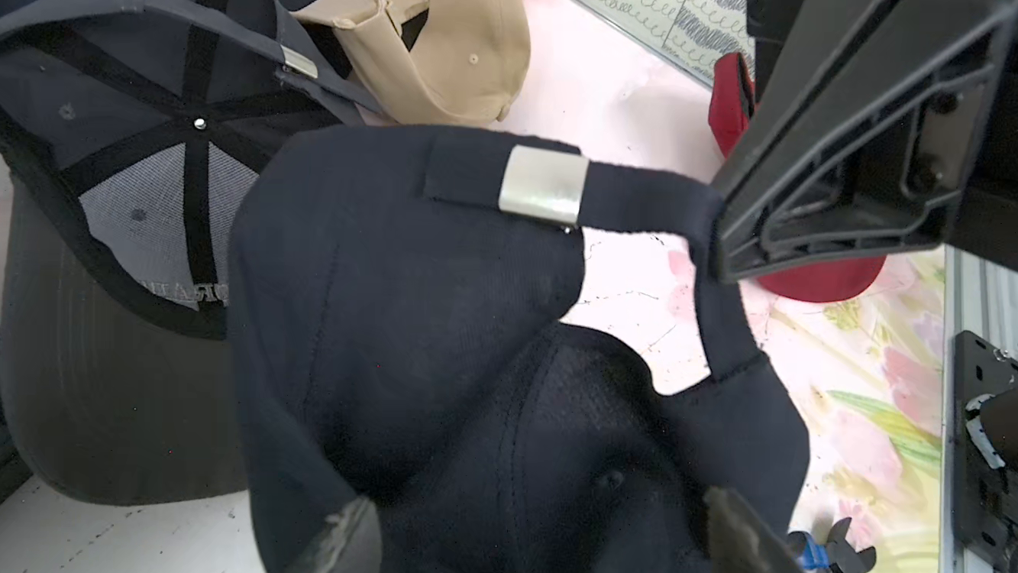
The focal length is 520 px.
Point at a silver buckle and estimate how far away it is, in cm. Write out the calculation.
Location: (544, 183)
Opposite edges: (503, 177), (582, 192)
Span in the image = √((582 − 503)² + (192 − 177)²) = 80 px
Actual span ≈ 1.7 cm
Distance = focal length × actual span / span in the image = 520 × 1.7 / 80 = 11.1 cm
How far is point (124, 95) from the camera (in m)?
0.31
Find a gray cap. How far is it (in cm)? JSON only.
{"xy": [137, 128], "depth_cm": 32.6}
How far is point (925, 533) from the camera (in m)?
0.37
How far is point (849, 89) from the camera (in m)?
0.12
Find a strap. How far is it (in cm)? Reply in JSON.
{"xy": [646, 188], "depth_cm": 11.5}
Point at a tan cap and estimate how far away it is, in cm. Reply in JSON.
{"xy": [454, 41], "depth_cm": 47.4}
